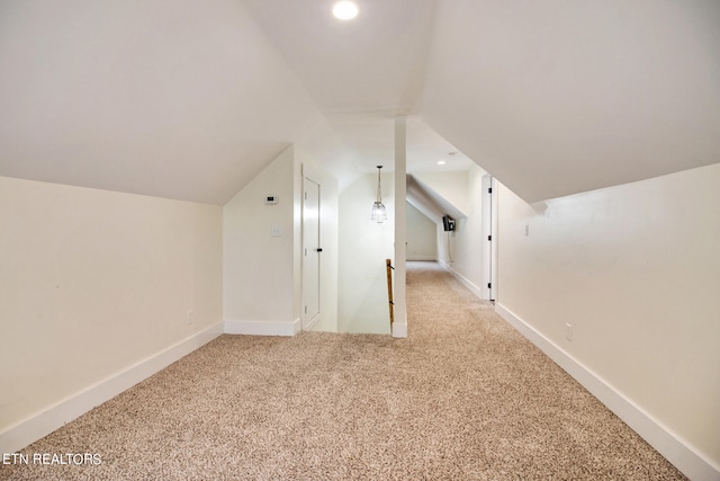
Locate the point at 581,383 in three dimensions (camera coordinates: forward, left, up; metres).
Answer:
(2.14, -1.61, -1.04)

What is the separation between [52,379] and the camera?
164 centimetres

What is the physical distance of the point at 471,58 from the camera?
1707 mm

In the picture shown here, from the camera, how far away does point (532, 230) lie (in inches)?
119

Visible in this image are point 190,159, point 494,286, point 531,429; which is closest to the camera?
point 531,429

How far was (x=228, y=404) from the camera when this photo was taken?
1.89 m

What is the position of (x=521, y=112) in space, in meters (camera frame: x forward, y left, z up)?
(1.75, -0.96, 0.76)

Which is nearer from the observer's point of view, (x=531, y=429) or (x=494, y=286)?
(x=531, y=429)

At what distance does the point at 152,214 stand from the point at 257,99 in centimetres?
120

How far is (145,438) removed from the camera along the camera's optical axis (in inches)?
62.0

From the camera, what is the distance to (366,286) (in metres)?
6.25

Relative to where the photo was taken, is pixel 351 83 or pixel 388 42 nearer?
pixel 388 42

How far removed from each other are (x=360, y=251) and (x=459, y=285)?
2163 millimetres

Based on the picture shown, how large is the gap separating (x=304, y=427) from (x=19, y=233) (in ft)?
5.90

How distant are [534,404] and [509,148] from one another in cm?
180

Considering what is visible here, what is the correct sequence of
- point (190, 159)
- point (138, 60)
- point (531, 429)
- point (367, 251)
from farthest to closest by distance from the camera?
1. point (367, 251)
2. point (190, 159)
3. point (531, 429)
4. point (138, 60)

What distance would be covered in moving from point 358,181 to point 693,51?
18.3 feet

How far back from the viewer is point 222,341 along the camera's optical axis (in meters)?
2.97

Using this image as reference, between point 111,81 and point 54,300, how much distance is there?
1.24m

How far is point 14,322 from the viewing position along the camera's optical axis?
1474mm

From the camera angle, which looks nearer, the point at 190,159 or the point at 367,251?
the point at 190,159

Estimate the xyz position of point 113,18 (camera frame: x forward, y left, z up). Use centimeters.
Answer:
(119, 100, 90)

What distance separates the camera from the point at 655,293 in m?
1.57
